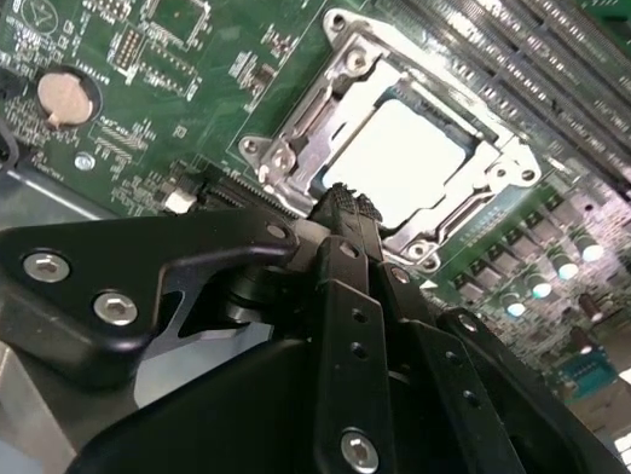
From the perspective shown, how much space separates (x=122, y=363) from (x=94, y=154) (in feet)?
0.490

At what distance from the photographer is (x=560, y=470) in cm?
8.6

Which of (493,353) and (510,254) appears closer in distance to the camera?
(493,353)

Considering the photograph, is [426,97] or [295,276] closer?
[295,276]

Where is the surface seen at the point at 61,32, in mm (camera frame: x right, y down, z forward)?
(-89, -72, 167)

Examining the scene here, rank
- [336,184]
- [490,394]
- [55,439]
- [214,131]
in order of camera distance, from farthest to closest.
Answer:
[214,131], [336,184], [490,394], [55,439]

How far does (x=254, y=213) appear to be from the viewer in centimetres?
11.2

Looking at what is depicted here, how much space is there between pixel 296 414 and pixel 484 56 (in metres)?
0.140

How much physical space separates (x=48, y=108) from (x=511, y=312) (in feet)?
0.689

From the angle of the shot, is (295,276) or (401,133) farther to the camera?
(401,133)

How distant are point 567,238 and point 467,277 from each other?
0.146ft

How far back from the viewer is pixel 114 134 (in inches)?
7.39

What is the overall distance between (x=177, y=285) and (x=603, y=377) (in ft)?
0.764

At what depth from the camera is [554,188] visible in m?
0.191

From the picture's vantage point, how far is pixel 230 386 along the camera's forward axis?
0.072 meters

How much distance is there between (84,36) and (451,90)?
0.131 m

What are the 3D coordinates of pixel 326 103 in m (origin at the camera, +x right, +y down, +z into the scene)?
(0.004, -0.047, 0.171)

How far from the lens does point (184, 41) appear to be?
0.547 ft

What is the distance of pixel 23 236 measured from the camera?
0.072 metres

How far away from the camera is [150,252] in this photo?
0.274ft

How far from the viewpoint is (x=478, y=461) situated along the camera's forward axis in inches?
2.71

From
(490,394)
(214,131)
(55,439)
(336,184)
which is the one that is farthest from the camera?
(214,131)

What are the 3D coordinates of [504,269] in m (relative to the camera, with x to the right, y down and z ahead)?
(0.082, 0.014, 0.208)
